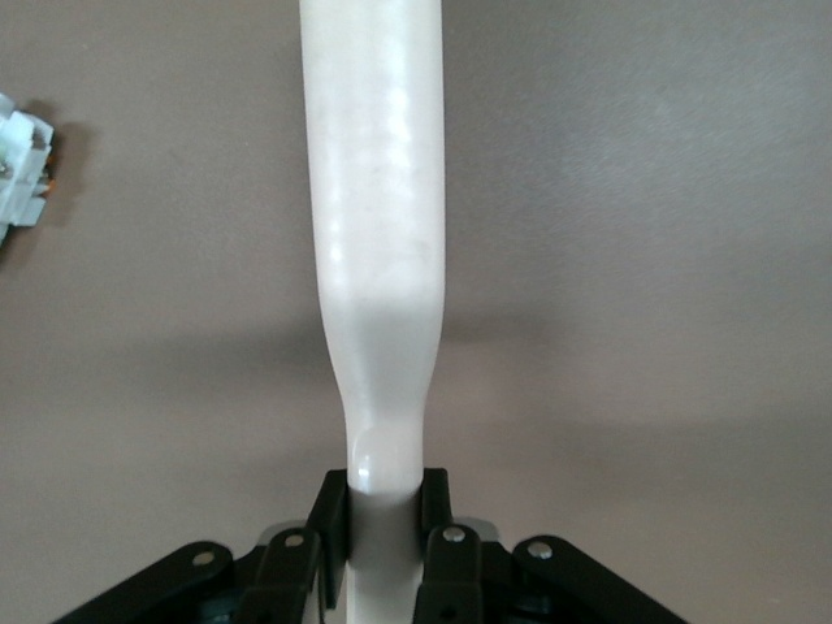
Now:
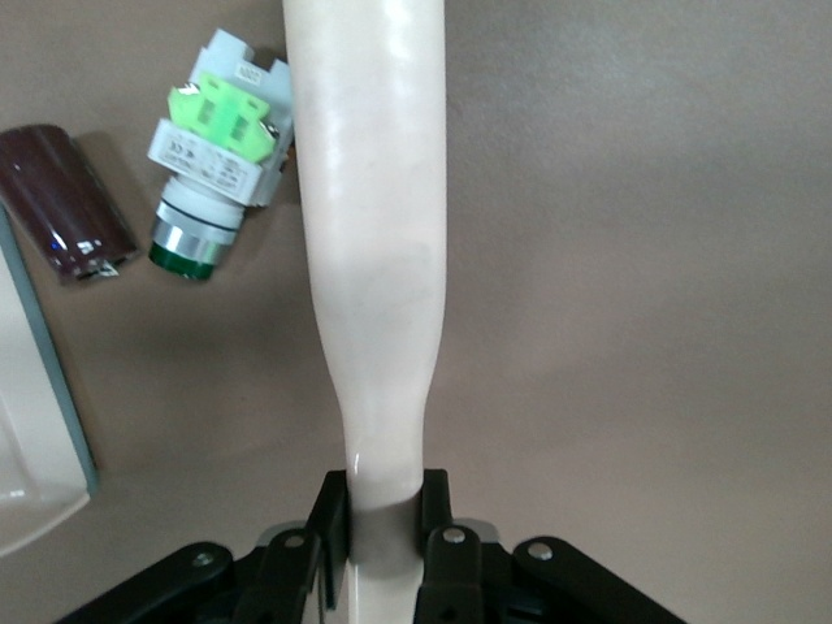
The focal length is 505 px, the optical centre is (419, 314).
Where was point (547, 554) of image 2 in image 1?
on the gripper
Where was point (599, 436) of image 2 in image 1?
[290, 466]
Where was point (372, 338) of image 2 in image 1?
moved
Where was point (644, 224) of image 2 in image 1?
hidden
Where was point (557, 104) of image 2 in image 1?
[249, 157]
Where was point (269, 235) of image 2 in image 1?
[28, 247]
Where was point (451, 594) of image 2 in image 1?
on the gripper
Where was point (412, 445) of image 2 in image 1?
moved
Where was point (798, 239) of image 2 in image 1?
[474, 302]
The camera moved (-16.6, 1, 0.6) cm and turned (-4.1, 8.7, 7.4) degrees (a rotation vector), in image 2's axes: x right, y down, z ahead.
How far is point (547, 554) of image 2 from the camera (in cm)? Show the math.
Same point in image 1: it moves with the camera, so can't triangulate
Estimated depth ≈ 10.6 cm
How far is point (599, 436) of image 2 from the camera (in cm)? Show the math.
Same point in image 1: (290, 466)
Lens distortion: small
With the camera's turn undone = (290, 466) rotated by (4.1, -8.7, -7.4) degrees = (228, 454)
Shift in x = 228 - 599 = -371 px
Pixels from centre = 228 - 419 = -191 px
Depth = (focal length · move right - pixels from centre · move ahead) / shift = (505 · (-16.6) - (-191) · 0.6) / (-371) = (-8383 - (-114.6)) / (-371) = -8268.4 / (-371) = 22.3 cm
